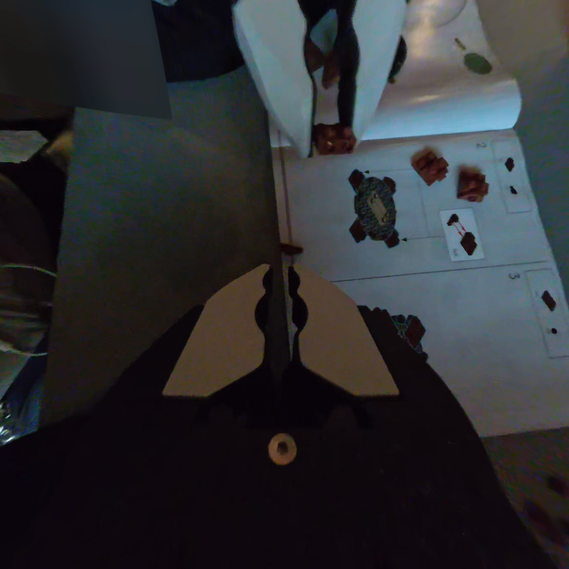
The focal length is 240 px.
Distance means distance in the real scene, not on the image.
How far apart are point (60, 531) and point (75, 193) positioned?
0.613 ft

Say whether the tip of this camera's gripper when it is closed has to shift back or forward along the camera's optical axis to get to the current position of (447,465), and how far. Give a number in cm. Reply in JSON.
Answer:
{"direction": "back", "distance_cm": 9.3}

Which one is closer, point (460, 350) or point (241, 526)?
point (241, 526)

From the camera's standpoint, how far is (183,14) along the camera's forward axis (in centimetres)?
16.5

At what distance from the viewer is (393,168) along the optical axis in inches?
6.54

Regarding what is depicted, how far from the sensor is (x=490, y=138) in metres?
0.171

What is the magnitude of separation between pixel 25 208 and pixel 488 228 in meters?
0.374

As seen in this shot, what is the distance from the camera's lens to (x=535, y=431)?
13.7cm

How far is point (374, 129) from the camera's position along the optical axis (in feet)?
0.554

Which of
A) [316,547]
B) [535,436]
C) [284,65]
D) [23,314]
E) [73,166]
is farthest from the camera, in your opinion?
[23,314]

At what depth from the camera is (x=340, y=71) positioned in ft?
0.353

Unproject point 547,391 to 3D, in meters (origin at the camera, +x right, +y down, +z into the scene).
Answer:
(0.155, 0.063, 0.141)

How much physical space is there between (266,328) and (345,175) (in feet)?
0.382

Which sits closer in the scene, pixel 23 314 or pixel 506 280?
pixel 506 280

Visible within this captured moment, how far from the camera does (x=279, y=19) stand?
0.088 meters

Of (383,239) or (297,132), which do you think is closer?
(297,132)

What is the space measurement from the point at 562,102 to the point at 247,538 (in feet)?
1.017

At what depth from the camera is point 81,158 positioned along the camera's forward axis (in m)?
0.165

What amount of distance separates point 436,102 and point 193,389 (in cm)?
23.3

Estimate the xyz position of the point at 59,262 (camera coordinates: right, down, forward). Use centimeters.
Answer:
(-14.2, -1.4, 15.1)

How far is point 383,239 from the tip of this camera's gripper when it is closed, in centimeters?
7.1

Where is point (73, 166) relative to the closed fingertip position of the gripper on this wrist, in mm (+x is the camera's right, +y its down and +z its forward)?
(-143, -71, 20)

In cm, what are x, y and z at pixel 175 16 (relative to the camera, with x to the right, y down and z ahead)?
(-7.5, -18.5, 16.5)

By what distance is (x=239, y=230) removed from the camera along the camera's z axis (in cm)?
15.7

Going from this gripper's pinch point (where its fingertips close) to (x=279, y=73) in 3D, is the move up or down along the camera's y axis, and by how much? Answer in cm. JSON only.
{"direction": "up", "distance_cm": 7.1}

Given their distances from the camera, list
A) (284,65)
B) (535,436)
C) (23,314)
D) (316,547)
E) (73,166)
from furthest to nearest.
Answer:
(23,314), (73,166), (535,436), (284,65), (316,547)

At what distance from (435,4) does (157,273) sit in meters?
0.302
